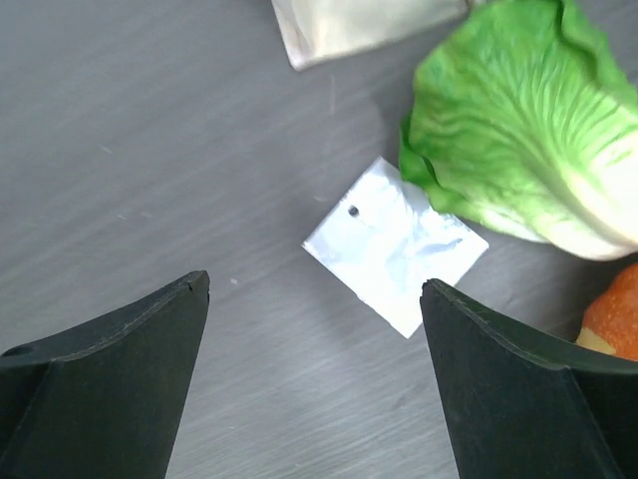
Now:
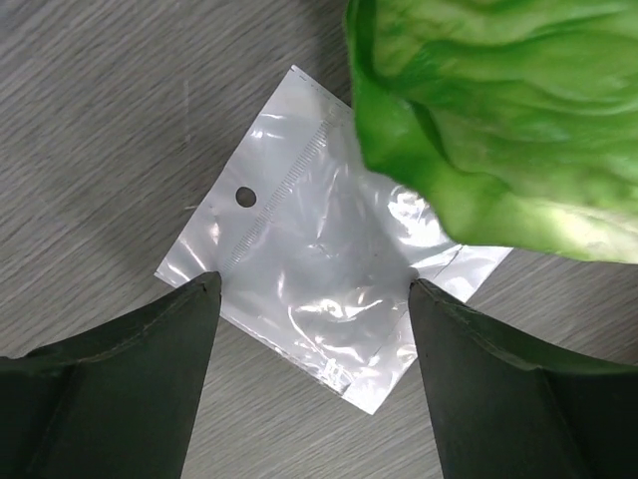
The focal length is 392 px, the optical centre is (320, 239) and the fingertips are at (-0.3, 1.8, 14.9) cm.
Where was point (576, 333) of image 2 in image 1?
[513, 299]
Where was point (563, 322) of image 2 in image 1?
[505, 290]
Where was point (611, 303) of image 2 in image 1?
[536, 280]
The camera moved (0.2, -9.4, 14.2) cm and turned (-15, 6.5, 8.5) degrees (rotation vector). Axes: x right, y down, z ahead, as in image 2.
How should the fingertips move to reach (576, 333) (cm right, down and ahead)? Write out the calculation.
Match in image 1: (513, 299)
Lens distortion: small
Without the rotation = (513, 299) rotated by (15, -6.5, -8.5) degrees = (460, 171)
Parallax in y = 171 - 333 = -162 px
Pixels from centre = 171 - 239 = -68 px
Depth = (focal length · move down - pixels from centre · move ahead) / parallax = (392 · (-9.4) - (-68) · 14.2) / (-162) = (-3684.8 - (-965.6)) / (-162) = -2719.2 / (-162) = 16.8 cm
Right of the camera ≈ 11.2 cm
Down from the camera ≈ 4.1 cm
Offset = (right, down, depth) - fingertips = (11.2, 4.1, 16.8) - (-0.3, 1.8, 14.9) = (11.5, 2.3, 1.9) cm
Is that point where the fingertips would close? no
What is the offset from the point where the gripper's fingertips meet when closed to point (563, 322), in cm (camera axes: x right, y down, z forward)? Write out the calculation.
Match in image 1: (505, 290)
Lens distortion: small
Without the rotation = (505, 290) rotated by (15, -6.5, -8.5) degrees = (452, 163)
Parallax in y = 163 - 322 = -159 px
Pixels from centre = 163 - 239 = -76 px
Depth = (focal length · move down - pixels from centre · move ahead) / parallax = (392 · (-9.4) - (-76) · 14.2) / (-159) = (-3684.8 - (-1079.2)) / (-159) = -2605.6 / (-159) = 16.4 cm
Right of the camera = (x - centre x) · depth / focal length = (563 - 320) · 16.4 / 392 = 10.2 cm
Down from the camera = (y - centre y) · depth / focal length = (322 - 239) · 16.4 / 392 = 3.5 cm
Offset = (right, down, depth) - fingertips = (10.2, 3.5, 16.4) - (-0.3, 1.8, 14.9) = (10.5, 1.7, 1.5) cm
Is that point where the fingertips would close? no
